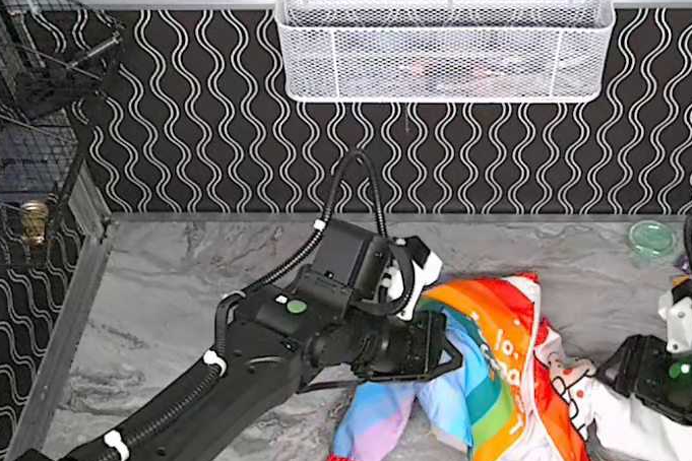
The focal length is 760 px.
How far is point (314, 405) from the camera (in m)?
1.004
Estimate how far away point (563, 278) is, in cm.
115.2
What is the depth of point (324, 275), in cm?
65.7
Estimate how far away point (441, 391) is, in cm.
79.7
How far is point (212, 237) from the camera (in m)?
1.203
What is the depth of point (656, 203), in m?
1.249
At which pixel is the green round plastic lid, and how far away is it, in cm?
(649, 236), 118.2 cm
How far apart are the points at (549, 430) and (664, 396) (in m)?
0.185
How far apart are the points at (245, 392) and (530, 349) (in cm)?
51.5
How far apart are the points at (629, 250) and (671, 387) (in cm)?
45.6
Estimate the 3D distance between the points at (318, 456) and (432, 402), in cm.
23.7
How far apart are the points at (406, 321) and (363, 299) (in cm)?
6.4
